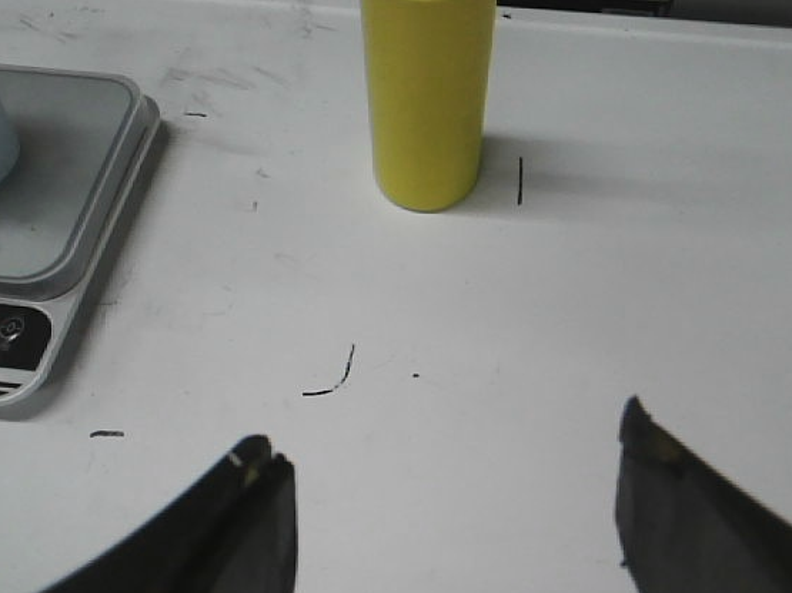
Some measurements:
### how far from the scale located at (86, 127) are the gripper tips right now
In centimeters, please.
Distance is 35.6 cm.

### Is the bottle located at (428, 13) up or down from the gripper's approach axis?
Move up.

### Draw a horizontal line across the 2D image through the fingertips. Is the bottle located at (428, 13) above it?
Yes.

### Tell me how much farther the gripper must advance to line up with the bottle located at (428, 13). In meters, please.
That'd be 0.209 m.

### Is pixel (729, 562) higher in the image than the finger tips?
No.

